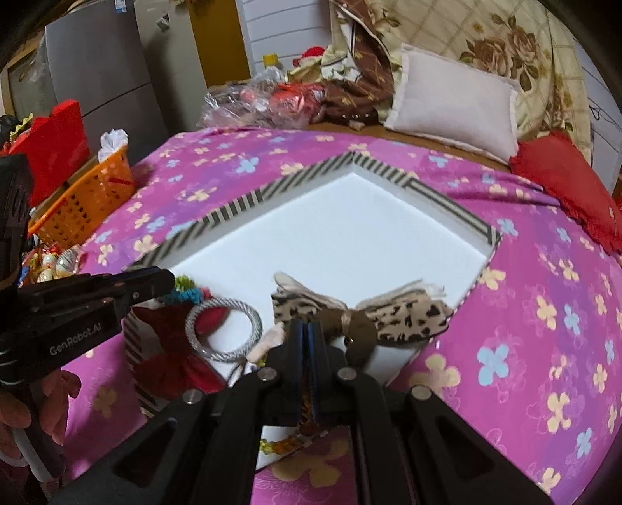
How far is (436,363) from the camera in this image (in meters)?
0.145

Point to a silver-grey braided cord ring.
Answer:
[224, 330]

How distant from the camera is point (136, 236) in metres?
0.315

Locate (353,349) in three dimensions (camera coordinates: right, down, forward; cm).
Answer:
(3.3, 5.1, 13.8)

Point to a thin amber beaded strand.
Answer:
(307, 404)

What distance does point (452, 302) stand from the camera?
0.570 ft

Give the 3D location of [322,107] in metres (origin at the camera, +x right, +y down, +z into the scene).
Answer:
(0.068, -0.496, 0.621)

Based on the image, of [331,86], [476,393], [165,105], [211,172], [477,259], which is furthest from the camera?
[165,105]

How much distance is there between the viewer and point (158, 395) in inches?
5.01

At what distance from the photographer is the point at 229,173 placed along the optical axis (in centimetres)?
39.3

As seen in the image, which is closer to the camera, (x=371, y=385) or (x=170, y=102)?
(x=371, y=385)

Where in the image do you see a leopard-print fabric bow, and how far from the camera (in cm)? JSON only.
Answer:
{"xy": [362, 311], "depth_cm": 15.6}

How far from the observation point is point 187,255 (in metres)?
0.247

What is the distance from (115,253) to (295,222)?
0.278 m

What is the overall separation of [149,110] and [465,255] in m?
1.466

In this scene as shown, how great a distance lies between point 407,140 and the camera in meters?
0.516

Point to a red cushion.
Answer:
[572, 187]

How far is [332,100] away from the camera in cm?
57.5

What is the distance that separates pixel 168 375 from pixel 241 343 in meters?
0.064

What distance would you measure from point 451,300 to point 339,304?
105mm

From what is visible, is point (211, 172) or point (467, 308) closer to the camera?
point (467, 308)

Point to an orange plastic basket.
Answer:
[86,202]

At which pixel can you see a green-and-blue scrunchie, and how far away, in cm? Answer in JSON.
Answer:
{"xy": [187, 291], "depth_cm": 19.0}
